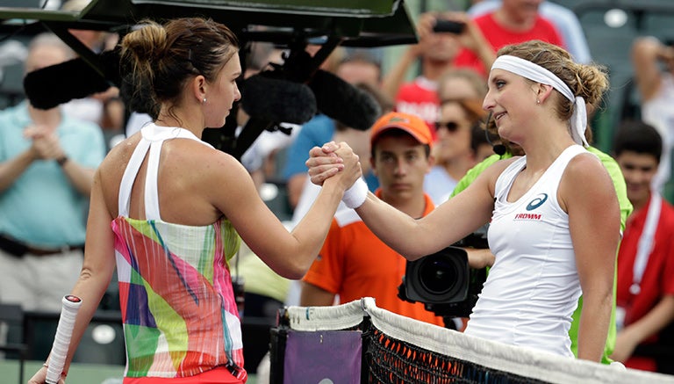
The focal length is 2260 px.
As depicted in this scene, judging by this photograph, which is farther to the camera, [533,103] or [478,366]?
[533,103]

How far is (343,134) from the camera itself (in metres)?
13.0

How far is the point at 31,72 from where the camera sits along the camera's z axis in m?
9.76

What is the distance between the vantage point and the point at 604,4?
67.3 ft

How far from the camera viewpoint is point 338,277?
406 inches

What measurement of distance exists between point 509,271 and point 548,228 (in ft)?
0.91

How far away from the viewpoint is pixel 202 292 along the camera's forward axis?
663 cm

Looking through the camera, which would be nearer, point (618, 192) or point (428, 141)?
point (618, 192)

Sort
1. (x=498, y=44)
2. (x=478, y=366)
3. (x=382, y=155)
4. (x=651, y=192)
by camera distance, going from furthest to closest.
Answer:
(x=498, y=44) > (x=651, y=192) > (x=382, y=155) > (x=478, y=366)

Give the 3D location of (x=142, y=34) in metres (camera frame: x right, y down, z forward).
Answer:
(-0.60, -0.48, 6.96)

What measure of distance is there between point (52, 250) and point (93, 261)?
7019mm

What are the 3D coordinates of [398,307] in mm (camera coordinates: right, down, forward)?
(276, 517, 10070)

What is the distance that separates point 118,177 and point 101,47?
8.22m

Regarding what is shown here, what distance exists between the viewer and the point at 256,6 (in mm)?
8344

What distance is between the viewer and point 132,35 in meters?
7.00

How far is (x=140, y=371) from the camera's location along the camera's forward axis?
6.65 m

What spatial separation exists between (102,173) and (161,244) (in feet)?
1.55

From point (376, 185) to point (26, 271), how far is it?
2223 millimetres

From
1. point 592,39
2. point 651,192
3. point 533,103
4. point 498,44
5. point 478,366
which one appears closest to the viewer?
point 478,366

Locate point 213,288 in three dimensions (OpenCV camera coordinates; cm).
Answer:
(-36, 29, 668)

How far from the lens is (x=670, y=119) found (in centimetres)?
1789

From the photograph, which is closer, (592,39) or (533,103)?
(533,103)

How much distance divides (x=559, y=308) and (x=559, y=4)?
643 inches
